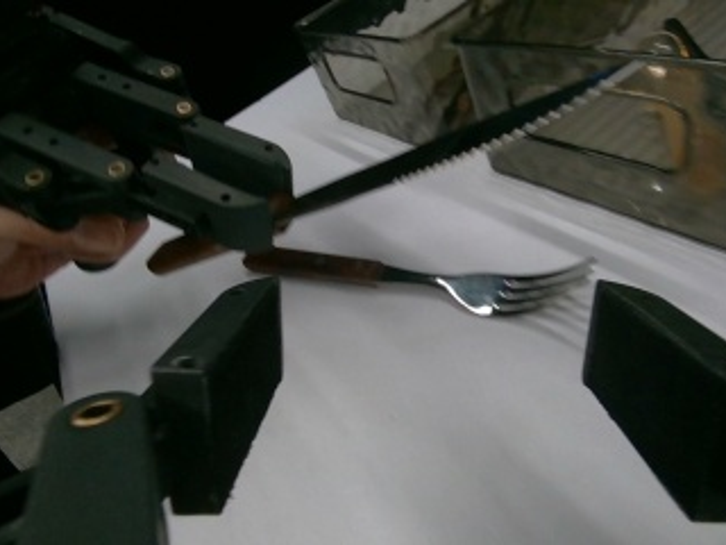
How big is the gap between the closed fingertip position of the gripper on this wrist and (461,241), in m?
0.14

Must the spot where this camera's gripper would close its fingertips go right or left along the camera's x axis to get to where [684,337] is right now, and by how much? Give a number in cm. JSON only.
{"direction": "right", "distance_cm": 3.4}

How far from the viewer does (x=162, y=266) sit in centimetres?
21.2

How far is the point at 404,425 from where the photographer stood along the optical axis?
18.8 cm

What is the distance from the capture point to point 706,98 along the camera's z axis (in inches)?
5.88

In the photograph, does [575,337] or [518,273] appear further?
[518,273]

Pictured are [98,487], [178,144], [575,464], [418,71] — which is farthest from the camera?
[418,71]

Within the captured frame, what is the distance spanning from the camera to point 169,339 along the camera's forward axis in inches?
11.51

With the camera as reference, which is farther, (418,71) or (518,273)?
(418,71)

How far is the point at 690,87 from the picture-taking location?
0.15m

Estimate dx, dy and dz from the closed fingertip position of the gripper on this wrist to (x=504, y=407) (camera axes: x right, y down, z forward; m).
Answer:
(0.037, 0.042, 0.064)

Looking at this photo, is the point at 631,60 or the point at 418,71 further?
the point at 418,71

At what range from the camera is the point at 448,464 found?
0.17 meters

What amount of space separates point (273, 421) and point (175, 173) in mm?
115

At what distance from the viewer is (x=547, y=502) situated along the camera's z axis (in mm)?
149

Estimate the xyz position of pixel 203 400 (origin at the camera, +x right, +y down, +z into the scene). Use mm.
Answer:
(-20, 16, 63)

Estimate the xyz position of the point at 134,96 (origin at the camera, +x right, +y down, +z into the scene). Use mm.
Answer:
(-79, -61, 174)

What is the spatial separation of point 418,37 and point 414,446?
0.20m

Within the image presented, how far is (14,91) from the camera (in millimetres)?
166

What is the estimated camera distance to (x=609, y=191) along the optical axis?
0.21m

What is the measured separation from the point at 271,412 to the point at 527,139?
17.4cm

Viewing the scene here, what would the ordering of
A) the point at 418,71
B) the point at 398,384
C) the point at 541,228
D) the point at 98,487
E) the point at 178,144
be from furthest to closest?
the point at 418,71
the point at 541,228
the point at 398,384
the point at 178,144
the point at 98,487

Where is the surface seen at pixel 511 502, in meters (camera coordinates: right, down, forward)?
(0.047, 0.073, 0.153)

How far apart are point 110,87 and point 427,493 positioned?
0.586ft

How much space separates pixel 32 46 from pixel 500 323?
20.1 centimetres

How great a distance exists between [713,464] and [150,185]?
15.5 centimetres

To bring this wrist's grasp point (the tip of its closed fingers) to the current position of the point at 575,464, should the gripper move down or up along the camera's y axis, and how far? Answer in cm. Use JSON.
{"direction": "down", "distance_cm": 5.4}
